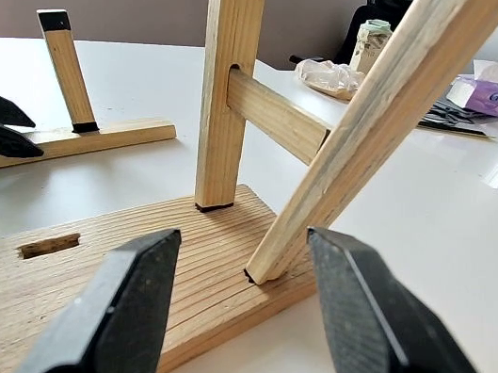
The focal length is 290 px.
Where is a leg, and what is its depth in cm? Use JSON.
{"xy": [455, 13], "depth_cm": 9.2}
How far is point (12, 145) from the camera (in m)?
0.27
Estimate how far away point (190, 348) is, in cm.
17.4
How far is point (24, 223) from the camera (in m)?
0.24
